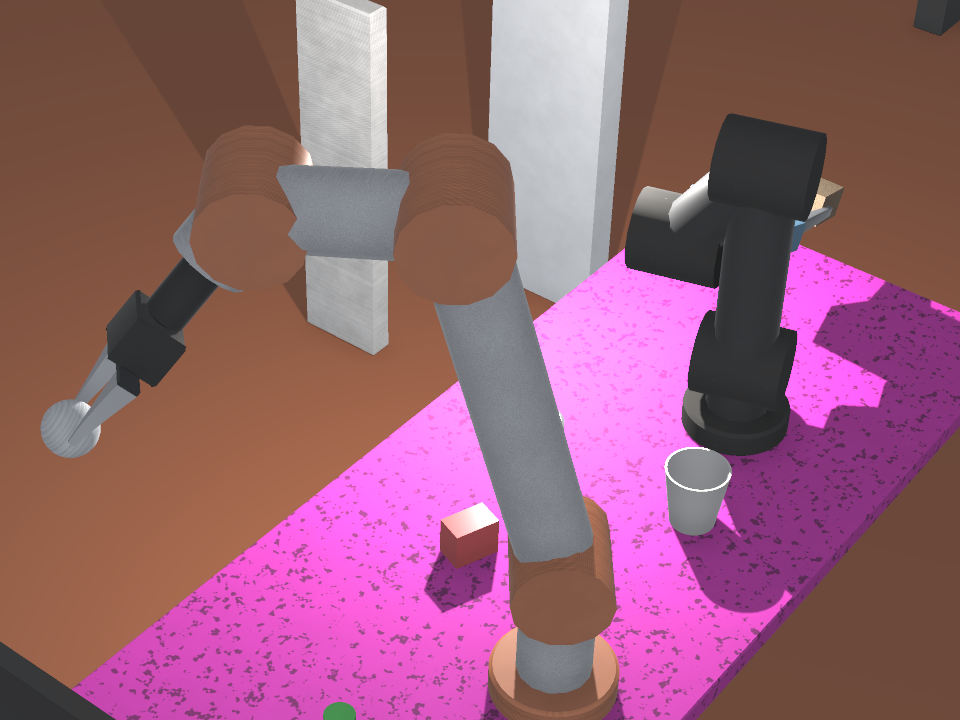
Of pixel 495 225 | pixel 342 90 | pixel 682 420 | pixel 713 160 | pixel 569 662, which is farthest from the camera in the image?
pixel 342 90

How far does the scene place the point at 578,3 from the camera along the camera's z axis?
3342 mm

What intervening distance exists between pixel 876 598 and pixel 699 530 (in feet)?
3.040

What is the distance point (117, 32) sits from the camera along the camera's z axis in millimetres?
4522

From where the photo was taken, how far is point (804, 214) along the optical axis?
2.218 meters

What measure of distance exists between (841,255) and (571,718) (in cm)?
201.8

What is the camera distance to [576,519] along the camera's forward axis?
1.951 meters

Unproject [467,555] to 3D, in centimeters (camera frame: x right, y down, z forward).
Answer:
(-1.4, 22.6, 227.3)

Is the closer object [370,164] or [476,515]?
[476,515]

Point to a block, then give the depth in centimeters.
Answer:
(469,535), 225.5 centimeters

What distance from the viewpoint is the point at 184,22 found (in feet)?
14.982

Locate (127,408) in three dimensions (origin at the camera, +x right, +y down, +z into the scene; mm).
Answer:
(-623, 86, 3474)

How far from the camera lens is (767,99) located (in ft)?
14.305

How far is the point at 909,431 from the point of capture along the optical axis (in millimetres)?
2490

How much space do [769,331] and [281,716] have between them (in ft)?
2.440

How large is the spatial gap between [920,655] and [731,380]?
880 mm

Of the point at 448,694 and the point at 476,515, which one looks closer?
the point at 448,694

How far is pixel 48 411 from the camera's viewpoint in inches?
74.39
